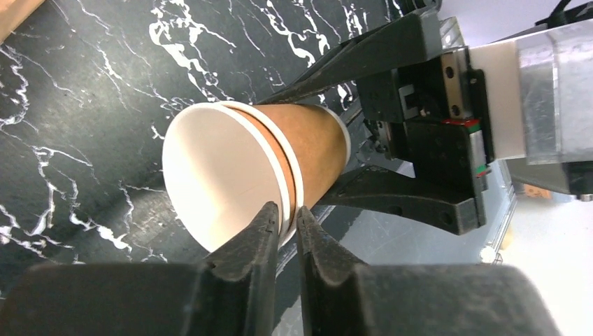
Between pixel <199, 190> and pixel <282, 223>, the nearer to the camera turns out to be pixel <282, 223>.
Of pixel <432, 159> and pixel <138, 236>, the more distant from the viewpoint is pixel <138, 236>.
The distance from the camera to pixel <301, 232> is 104 millimeters.
